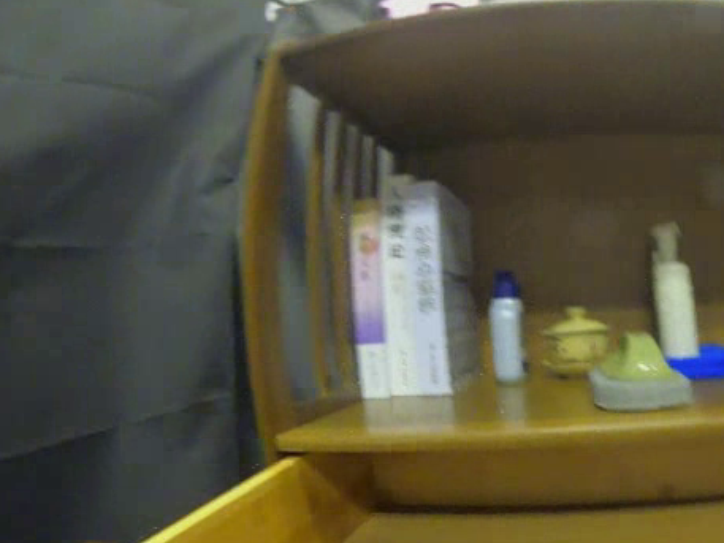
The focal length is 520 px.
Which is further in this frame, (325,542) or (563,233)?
(563,233)

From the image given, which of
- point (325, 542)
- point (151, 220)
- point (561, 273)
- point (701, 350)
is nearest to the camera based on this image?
point (325, 542)

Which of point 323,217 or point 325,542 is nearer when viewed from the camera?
point 325,542

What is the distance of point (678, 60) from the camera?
41.1 cm

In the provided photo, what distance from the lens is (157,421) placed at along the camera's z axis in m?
0.915

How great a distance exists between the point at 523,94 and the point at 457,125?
0.120 m

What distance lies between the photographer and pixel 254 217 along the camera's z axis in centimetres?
41.1

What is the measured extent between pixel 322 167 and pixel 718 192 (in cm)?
50.2

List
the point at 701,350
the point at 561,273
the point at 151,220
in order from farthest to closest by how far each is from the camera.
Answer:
the point at 151,220 > the point at 561,273 > the point at 701,350

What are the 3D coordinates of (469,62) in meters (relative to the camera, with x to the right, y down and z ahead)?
(0.082, -0.241, 0.474)

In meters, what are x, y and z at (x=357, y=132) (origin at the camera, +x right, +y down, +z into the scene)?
(-0.018, -0.195, 0.623)

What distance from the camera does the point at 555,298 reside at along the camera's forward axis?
644 millimetres

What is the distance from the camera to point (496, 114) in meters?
0.604

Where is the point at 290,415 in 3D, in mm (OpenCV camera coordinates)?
(-62, 128, 408)

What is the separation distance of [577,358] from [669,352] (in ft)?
0.373

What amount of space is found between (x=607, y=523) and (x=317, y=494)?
0.241 meters

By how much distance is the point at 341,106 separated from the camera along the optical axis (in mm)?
577

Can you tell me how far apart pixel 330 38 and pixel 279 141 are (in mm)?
118

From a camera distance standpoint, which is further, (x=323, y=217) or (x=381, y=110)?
(x=381, y=110)

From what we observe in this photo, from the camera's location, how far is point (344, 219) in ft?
1.863

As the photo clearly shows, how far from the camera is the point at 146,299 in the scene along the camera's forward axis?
99.2 cm

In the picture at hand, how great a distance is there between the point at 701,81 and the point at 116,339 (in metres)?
1.005

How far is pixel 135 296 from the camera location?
97.3 cm
